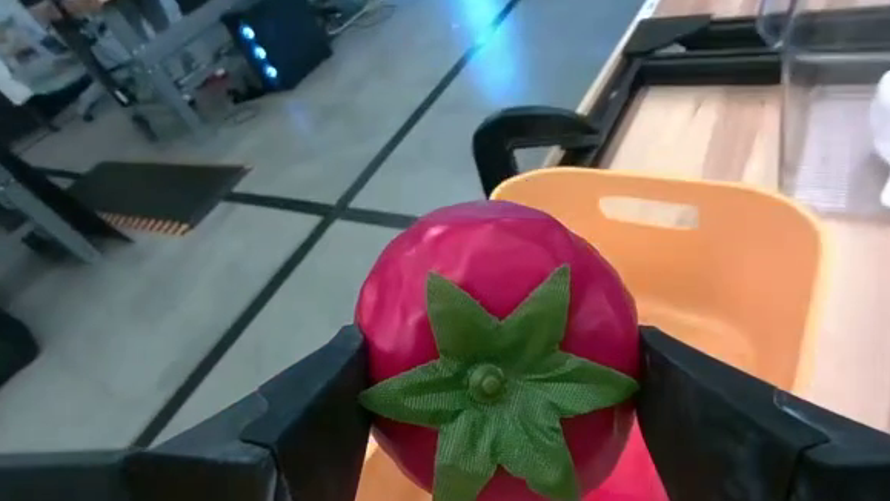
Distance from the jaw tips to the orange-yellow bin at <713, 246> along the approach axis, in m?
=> 0.119 m
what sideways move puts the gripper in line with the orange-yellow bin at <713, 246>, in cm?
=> 10.7 cm right
